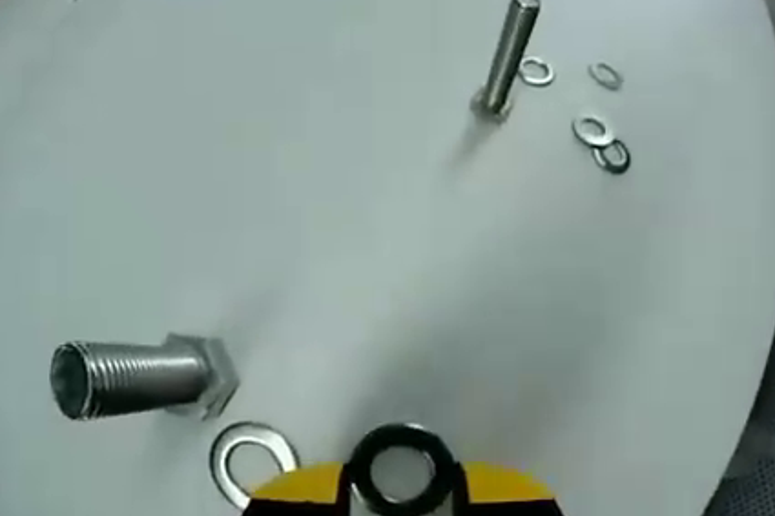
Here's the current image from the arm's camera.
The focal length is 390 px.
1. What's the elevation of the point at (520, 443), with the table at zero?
The point at (520, 443) is 0.0cm above the table.
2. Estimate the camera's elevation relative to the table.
The camera is 13.2cm above the table.
